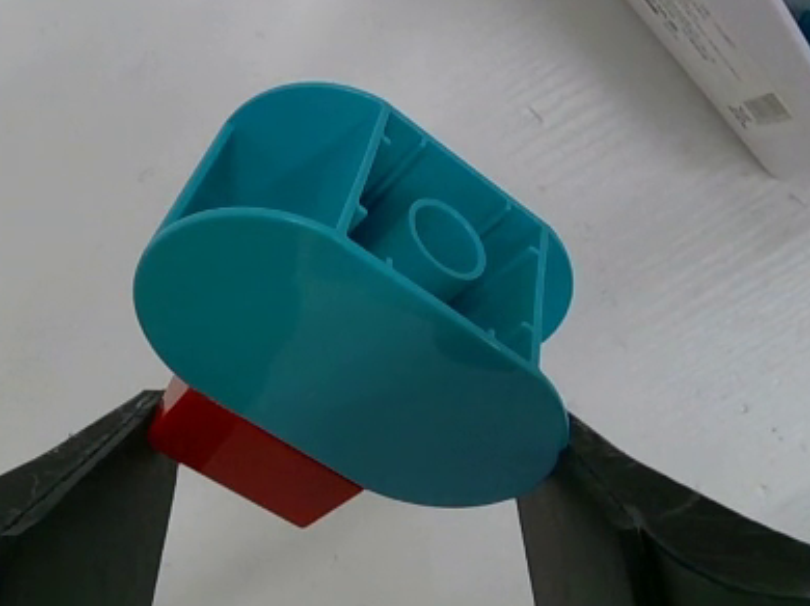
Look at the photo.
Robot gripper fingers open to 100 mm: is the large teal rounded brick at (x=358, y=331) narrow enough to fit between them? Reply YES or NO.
YES
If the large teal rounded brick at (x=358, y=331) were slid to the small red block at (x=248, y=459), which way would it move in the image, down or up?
down
